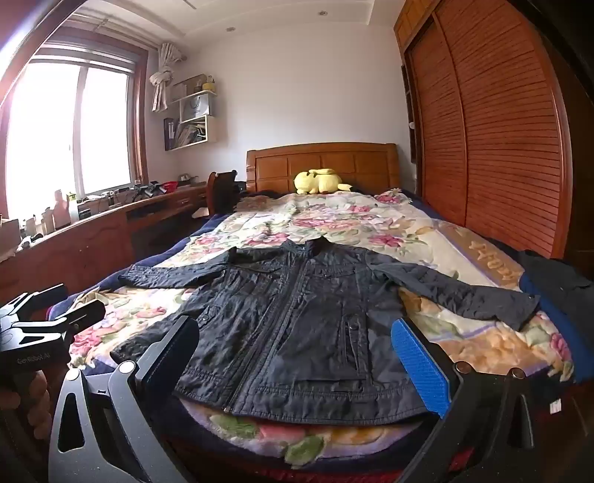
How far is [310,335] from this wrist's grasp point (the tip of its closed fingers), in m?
0.266

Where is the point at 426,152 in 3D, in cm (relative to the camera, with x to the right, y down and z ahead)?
(91.4, -73.4, 136.1)

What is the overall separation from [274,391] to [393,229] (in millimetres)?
897

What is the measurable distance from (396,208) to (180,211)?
63.89 inches

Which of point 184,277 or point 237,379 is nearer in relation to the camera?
point 237,379

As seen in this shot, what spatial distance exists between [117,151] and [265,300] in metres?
1.920

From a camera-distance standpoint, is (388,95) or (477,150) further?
(388,95)

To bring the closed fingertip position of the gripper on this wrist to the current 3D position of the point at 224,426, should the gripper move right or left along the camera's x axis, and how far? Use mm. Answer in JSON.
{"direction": "left", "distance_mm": 89}

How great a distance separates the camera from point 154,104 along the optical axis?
4.617 feet

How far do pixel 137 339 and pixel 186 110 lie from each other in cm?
222.0

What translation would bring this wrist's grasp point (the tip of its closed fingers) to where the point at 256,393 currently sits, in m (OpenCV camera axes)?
(-0.054, 0.136, 0.119)

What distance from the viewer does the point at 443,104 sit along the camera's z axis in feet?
3.090

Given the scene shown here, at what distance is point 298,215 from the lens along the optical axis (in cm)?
141.3

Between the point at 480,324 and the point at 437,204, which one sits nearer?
the point at 480,324

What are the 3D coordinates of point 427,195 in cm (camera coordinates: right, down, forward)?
(92.9, -42.5, 145.2)

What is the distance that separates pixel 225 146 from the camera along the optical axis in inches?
79.12

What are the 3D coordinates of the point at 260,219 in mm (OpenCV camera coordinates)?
(-236, -217, 1398)

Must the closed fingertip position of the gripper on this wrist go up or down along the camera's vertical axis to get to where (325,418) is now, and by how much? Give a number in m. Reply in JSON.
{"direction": "down", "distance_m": 0.148}

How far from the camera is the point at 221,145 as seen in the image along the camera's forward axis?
200.6cm

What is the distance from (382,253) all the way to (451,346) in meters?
0.434

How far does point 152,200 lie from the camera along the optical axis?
4.538 feet

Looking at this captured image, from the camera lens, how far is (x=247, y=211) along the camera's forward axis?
1.611m

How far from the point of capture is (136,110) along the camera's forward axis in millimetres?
1343

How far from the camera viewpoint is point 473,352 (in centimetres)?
28.5

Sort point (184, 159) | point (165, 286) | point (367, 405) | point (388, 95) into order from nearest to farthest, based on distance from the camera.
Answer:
point (367, 405)
point (165, 286)
point (388, 95)
point (184, 159)

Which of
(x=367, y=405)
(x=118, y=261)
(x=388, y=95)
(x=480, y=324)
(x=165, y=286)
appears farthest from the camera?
(x=388, y=95)

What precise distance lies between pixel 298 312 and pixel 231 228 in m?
0.922
